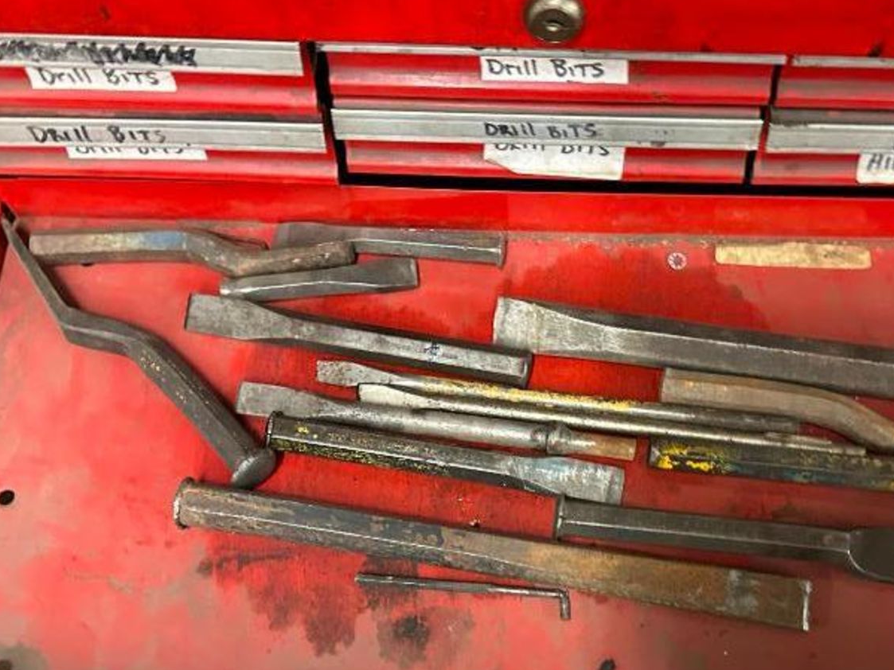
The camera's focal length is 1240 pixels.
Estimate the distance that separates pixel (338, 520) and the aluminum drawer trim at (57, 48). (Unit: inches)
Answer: 9.0
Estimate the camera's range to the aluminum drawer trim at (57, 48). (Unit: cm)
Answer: 50.9
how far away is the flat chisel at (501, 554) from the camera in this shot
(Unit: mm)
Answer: 556
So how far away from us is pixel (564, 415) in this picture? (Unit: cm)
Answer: 58.9
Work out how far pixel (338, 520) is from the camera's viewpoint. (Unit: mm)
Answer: 561
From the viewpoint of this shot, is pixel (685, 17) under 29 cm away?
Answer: No.
